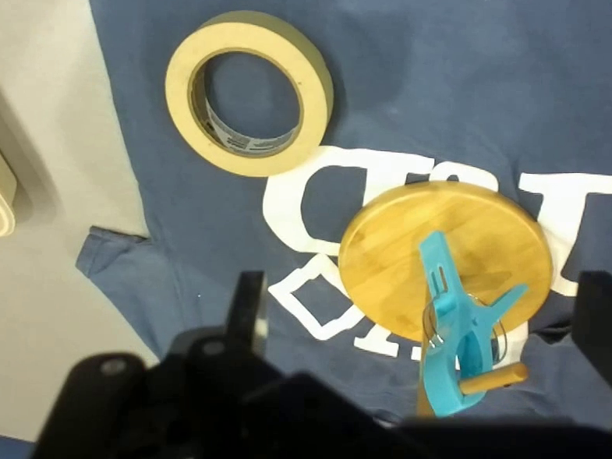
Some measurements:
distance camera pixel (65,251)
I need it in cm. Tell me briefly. Somewhere near 55.7 cm.
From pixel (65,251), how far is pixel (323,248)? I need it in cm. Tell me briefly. Estimated: 26.2 cm.
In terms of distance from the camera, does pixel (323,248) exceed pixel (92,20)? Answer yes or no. yes
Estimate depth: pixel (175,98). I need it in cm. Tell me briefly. 39.4 cm or so.
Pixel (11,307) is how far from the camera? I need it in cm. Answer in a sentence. Its depth is about 63.4 cm.
